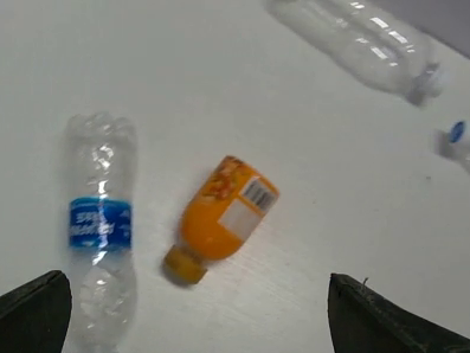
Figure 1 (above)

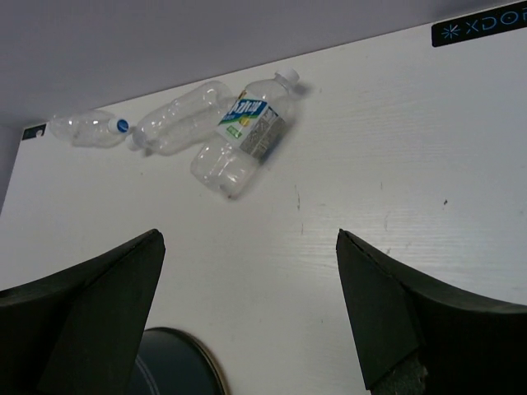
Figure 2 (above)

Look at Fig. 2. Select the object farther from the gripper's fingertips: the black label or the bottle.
The black label.
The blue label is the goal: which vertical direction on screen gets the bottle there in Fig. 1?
Down.
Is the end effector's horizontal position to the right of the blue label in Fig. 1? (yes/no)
Yes.
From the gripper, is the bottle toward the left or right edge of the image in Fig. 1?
Left.
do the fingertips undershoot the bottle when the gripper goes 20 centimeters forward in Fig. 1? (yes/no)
Yes.
